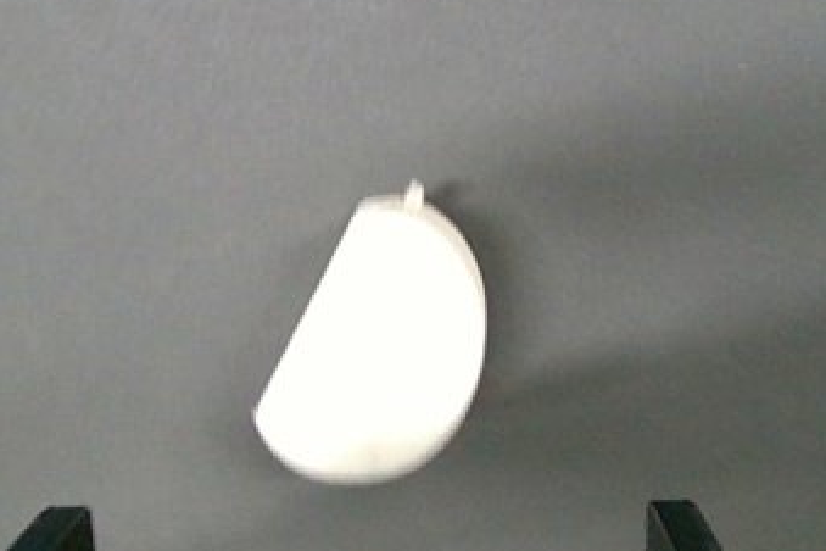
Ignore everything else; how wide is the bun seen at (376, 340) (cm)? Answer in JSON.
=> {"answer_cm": 4.5}
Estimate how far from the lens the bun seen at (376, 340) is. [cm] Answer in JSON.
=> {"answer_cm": 22.2}
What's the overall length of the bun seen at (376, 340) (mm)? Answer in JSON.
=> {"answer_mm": 69}
